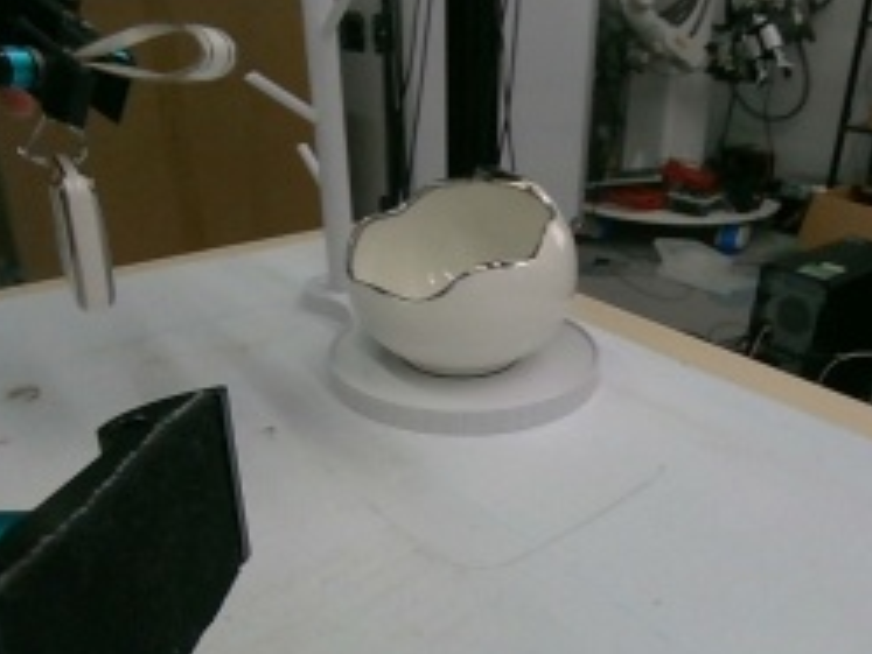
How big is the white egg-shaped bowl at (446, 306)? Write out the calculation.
Real span ≈ 13.2 cm
Opposite edges: (351, 278), (576, 278)
Apparent span = 576 - 351 = 225 px
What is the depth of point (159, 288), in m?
0.596
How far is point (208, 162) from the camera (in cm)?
160.5
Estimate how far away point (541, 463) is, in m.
0.394
